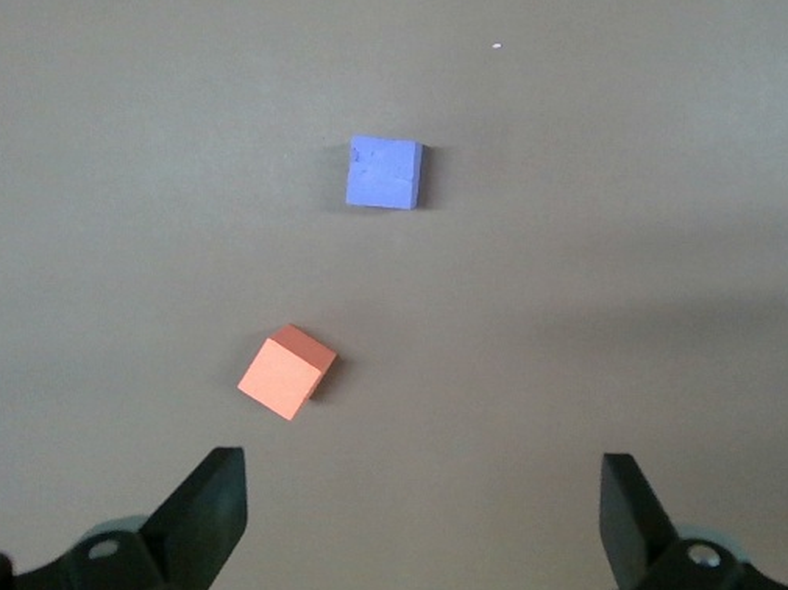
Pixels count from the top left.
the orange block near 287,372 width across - 6.3 centimetres
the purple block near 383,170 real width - 6.8 centimetres
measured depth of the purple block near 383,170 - 54.4 centimetres
